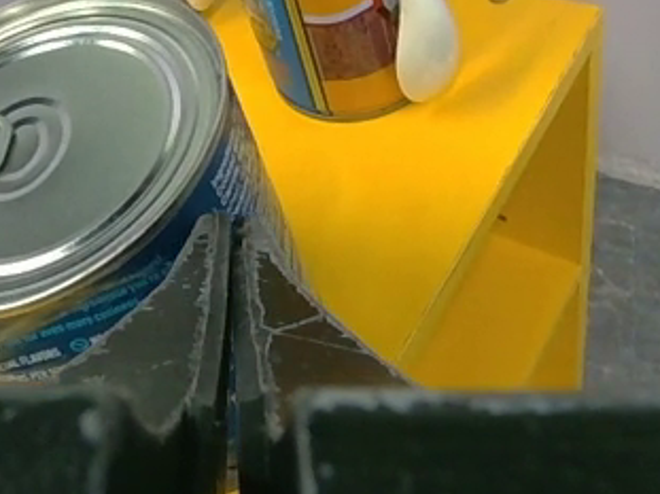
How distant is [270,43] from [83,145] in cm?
13.1

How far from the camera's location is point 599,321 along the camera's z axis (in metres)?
0.610

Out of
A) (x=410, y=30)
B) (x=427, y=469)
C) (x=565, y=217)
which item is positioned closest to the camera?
(x=427, y=469)

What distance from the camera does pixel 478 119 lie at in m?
0.280

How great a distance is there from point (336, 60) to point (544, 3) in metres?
0.091

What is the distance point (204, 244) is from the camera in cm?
12.5

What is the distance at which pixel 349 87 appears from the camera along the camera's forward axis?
27.6cm

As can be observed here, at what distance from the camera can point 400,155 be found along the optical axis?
0.914ft

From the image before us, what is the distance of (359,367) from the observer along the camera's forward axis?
0.084 metres

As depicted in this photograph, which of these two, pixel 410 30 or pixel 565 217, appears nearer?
pixel 410 30

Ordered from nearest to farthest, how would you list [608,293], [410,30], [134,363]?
1. [134,363]
2. [410,30]
3. [608,293]

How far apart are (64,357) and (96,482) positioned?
0.416 feet

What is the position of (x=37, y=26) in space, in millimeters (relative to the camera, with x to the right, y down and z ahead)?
(-65, -49, 174)

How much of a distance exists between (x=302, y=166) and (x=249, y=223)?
0.146 meters

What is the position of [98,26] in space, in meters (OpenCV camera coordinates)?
(-0.050, -0.047, 0.171)

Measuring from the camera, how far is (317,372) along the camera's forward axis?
82mm

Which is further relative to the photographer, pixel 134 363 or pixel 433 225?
pixel 433 225

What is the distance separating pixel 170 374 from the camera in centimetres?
8.1

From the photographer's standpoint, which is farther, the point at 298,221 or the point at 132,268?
the point at 298,221

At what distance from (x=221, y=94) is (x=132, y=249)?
3.4 cm

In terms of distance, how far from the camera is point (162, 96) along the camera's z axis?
0.157 metres

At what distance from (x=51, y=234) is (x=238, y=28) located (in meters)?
0.207

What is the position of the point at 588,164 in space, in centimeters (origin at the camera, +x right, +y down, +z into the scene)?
(10.9, -3.6, 36.4)
